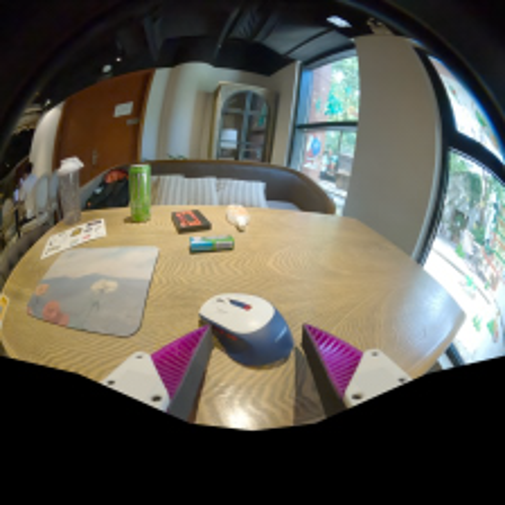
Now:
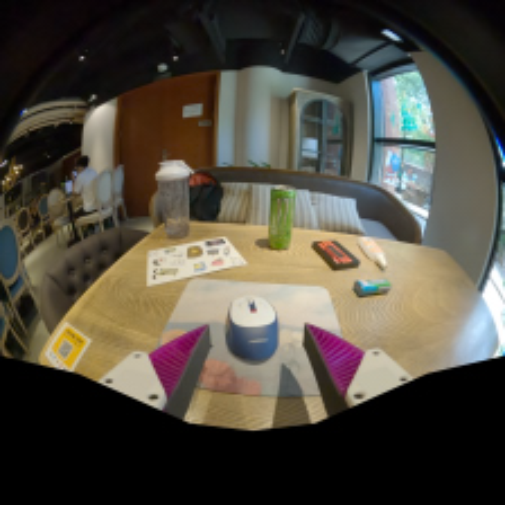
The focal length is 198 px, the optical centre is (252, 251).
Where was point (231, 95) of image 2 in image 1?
[159, 92]
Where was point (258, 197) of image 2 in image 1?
[163, 187]
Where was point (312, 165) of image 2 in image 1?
[231, 155]
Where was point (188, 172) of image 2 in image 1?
[78, 165]
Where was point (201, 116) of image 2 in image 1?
[130, 114]
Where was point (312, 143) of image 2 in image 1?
[231, 133]
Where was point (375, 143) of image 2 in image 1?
[296, 129]
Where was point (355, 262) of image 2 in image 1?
[205, 225]
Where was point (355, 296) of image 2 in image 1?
[186, 253]
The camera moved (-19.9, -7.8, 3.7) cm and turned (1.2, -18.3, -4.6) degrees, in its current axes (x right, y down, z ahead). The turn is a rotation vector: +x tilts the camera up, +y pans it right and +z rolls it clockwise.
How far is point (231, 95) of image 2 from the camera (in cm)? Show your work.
Same point in image 1: (159, 92)
Lens distortion: too large to triangulate
Depth by eye ≈ 225.7 cm
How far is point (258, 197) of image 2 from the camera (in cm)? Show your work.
Same point in image 1: (163, 187)
Lens distortion: too large to triangulate
Depth by eye ≈ 125.8 cm
